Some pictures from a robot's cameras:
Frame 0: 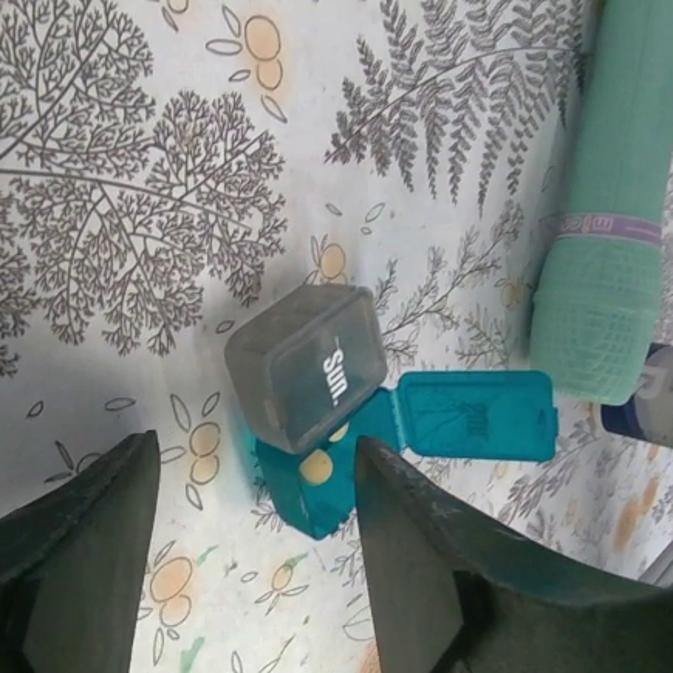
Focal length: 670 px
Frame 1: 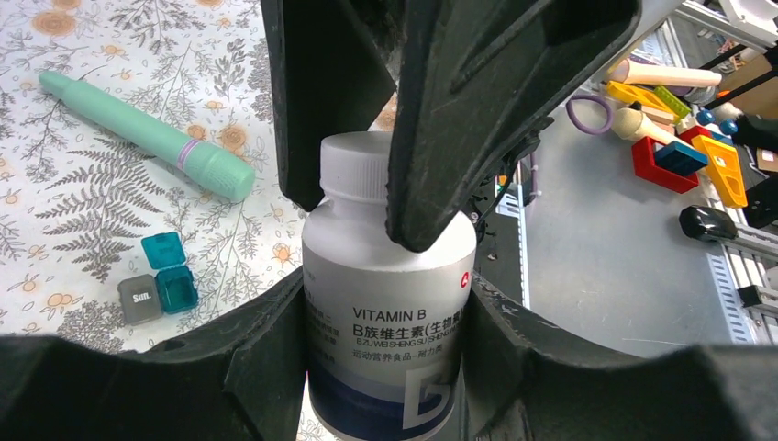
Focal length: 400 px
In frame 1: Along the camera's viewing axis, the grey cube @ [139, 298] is 33 cm out.
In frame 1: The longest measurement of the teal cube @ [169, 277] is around 7 cm.
